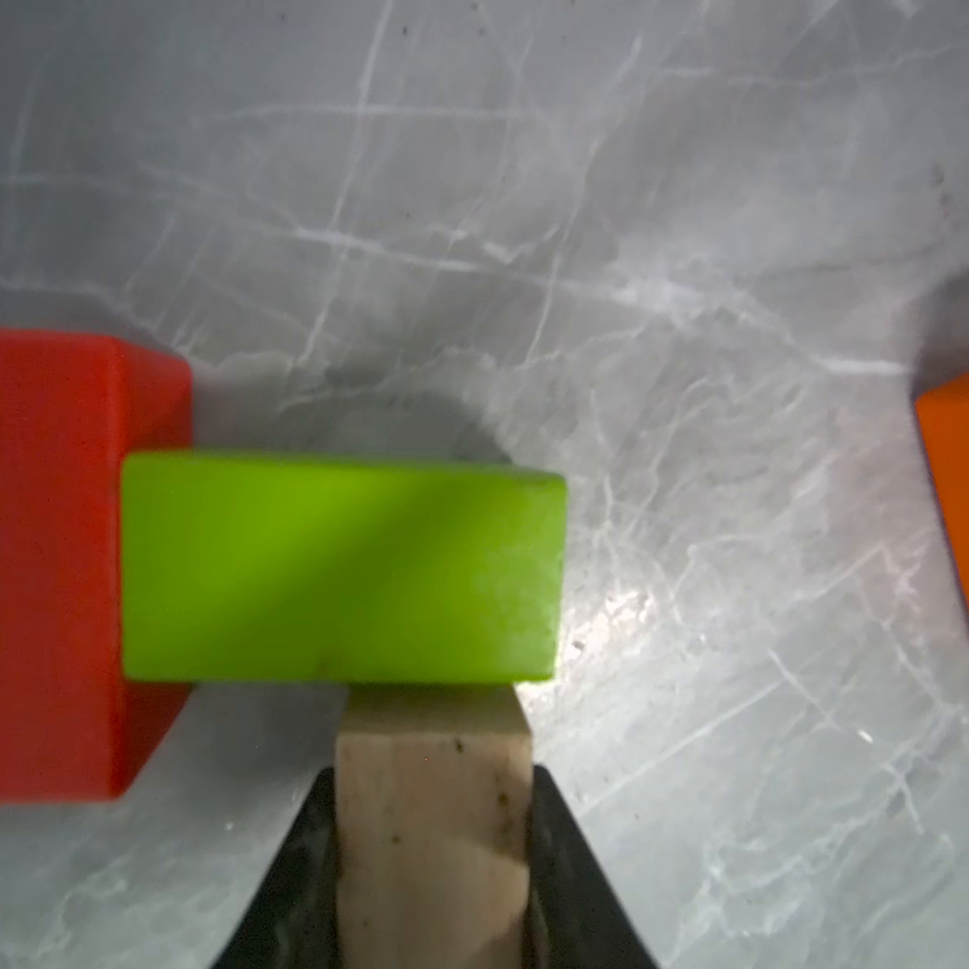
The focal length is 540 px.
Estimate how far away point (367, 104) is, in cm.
9.4
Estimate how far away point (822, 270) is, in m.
0.106
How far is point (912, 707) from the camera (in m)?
0.119
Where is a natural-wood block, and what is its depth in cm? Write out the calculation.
Position in the image: (434, 748)
Edge pixels: (337, 827), (526, 827)
Size in the image = 526 - 337 = 189 px
Real size ~ 2.6 cm
Depth = focal length * real size / size in the image = 540 * 2.6 / 189 = 7.4 cm
